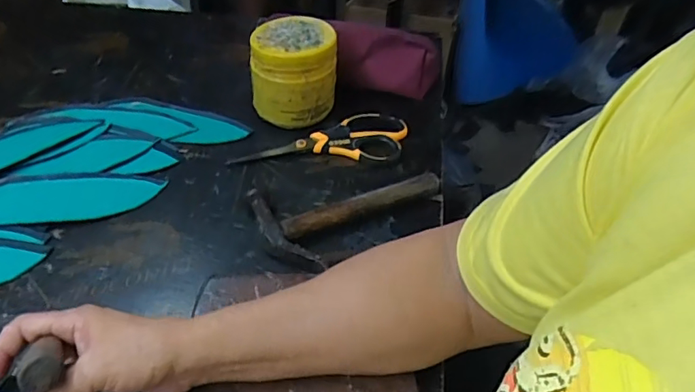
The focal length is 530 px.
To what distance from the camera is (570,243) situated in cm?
27.4

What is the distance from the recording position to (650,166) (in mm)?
225

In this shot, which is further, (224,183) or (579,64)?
(579,64)

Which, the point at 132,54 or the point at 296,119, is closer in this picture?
the point at 296,119

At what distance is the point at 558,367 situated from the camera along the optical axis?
0.248 meters

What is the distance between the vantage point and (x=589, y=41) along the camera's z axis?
1.585 metres

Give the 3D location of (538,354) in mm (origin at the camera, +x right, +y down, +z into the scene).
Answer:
(90, 76, 264)

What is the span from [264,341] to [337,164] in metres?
0.262

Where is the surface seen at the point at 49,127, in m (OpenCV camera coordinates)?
(-0.350, -0.081, 0.583)

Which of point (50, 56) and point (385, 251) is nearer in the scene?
point (385, 251)

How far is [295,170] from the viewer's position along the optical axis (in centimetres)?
56.4

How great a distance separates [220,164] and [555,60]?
4.719 ft

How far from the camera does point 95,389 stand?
1.022ft

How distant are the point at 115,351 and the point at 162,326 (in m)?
0.033

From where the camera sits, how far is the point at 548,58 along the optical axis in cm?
170.8

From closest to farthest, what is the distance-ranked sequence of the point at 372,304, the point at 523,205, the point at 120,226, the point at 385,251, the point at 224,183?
the point at 523,205, the point at 372,304, the point at 385,251, the point at 120,226, the point at 224,183

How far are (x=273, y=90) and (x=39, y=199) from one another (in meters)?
0.266

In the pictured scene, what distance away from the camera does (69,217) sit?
1.619ft

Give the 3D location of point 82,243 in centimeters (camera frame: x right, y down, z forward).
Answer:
(-25.5, 4.6, 47.9)

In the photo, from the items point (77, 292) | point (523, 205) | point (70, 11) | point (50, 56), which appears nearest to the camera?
point (523, 205)

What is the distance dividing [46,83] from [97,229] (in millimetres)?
292

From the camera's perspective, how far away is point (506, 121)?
1.716 m

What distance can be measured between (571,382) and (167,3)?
0.934 m
